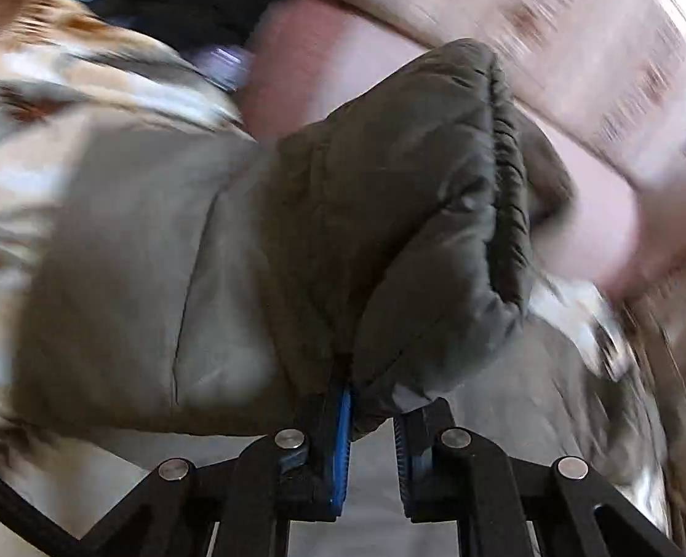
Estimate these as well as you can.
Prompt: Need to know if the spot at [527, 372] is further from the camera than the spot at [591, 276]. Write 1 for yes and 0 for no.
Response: 0

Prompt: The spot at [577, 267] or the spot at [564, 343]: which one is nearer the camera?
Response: the spot at [564, 343]

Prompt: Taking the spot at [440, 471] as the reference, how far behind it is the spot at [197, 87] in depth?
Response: about 0.347m

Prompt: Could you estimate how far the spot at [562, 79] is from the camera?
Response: about 0.446m

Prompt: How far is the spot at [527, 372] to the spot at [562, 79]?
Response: about 0.435m

